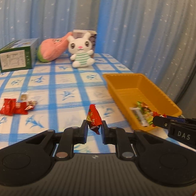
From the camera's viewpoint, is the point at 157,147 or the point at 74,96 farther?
the point at 74,96

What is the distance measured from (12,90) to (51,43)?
1.128 ft

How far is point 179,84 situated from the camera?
1061 millimetres

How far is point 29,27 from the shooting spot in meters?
0.64

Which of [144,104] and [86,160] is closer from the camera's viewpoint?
[86,160]

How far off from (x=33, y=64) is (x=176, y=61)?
129.6cm

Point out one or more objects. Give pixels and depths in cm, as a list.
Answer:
- red snack packet [93, 119]: 13.7 cm
- white bunny toy [81, 51]: 53.7 cm
- green box [16, 60]: 44.6 cm
- pink plush [51, 48]: 53.6 cm
- checked tablecloth [61, 84]: 44.4 cm

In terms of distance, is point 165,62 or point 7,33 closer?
point 7,33

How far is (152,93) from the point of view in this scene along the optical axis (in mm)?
440

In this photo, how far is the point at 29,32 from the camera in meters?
0.67

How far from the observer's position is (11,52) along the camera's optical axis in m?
0.41

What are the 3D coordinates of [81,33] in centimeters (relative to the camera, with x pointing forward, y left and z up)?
(54.4, 8.9, 35.4)

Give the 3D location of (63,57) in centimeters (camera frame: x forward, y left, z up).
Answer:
(67.9, 22.7, 26.4)

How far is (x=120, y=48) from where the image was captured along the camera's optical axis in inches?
33.11

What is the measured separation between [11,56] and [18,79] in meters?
0.15

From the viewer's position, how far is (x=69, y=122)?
1.024ft

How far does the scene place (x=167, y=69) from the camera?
104.3 centimetres

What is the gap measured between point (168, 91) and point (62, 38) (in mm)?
1248
